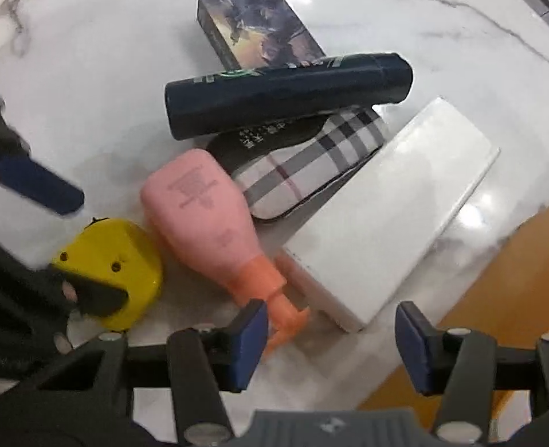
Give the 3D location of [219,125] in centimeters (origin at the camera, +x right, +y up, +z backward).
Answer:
(-2.8, 4.9, -21.3)

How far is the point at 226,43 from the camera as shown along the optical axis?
0.815ft

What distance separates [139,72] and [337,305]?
0.190m

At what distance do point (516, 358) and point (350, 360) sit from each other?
14.3 centimetres

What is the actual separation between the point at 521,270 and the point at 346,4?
241 mm

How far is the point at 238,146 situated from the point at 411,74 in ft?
0.337

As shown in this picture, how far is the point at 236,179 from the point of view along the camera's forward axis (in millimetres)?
223

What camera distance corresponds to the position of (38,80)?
248mm

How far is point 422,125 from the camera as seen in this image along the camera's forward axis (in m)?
0.243

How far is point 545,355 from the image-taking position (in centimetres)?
7.6

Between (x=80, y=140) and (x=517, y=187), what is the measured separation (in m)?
0.296

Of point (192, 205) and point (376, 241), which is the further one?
point (376, 241)

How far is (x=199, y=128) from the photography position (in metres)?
0.211

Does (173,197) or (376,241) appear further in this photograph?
(376,241)

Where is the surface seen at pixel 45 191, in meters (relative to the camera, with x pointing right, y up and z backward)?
(-0.106, 0.013, -0.177)

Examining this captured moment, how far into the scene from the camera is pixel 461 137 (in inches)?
9.59

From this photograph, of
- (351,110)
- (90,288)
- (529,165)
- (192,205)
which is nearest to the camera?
(90,288)

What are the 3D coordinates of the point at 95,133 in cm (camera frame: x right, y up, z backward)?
(-10.9, 5.2, -24.1)

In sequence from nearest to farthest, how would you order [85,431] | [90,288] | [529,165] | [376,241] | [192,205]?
[85,431] < [90,288] < [192,205] < [376,241] < [529,165]

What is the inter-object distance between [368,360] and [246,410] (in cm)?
7.1

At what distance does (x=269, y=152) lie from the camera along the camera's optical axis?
229mm

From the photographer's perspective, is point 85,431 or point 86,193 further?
point 86,193

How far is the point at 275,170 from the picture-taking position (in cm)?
22.6
